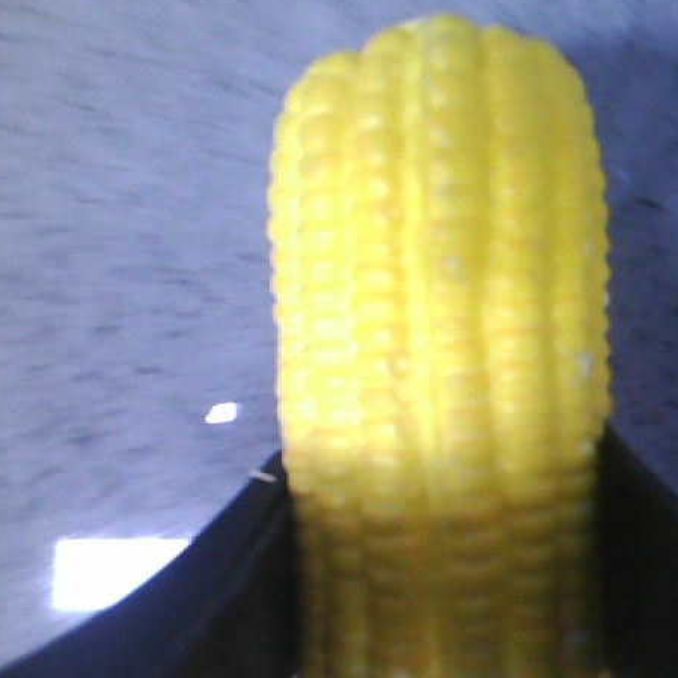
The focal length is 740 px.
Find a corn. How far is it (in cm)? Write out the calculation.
Pixel: (436, 226)
Endpoints: (279, 349), (606, 345)
Span in pixels = √((606 - 279)² + (349 - 345)²) = 327 px
Physical span ≈ 4.5 cm
Depth = focal length · physical span / span in pixels = 740 · 4.5 / 327 = 10.2 cm
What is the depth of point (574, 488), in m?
0.098
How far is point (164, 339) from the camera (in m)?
0.182
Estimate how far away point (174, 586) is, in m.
0.077
